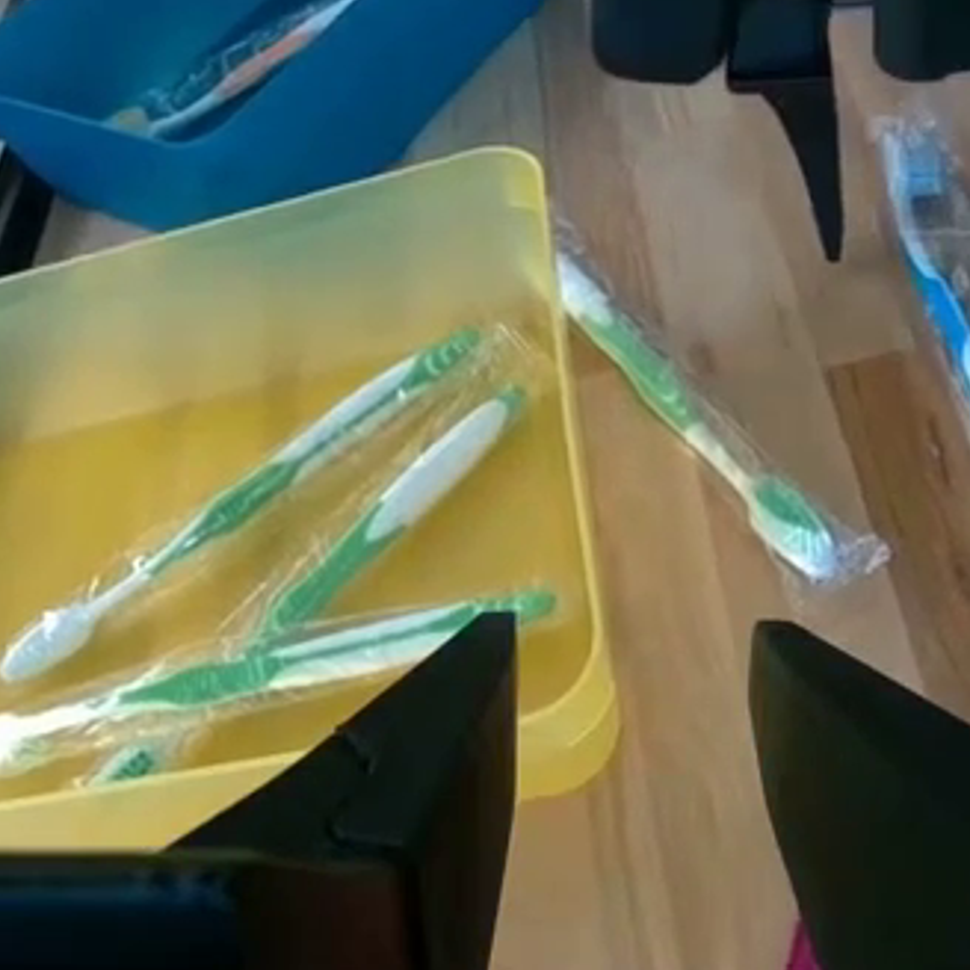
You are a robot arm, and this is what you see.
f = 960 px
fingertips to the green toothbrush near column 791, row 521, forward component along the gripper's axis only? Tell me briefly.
About 14.0 cm, forward only.

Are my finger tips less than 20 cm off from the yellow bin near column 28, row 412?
No.

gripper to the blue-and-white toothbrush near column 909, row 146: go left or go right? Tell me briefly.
right

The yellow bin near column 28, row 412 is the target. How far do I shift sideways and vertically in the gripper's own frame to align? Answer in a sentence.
It's 20.8 cm to the left and 3.2 cm down in the gripper's frame.

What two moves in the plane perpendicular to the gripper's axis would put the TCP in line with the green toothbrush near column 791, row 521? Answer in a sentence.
Move the gripper 5.3 cm to the right and 3.4 cm down.

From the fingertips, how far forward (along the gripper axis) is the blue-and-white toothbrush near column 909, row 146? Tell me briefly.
Approximately 27.3 cm.

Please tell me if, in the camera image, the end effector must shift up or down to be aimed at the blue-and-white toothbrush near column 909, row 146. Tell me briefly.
Camera frame says up.

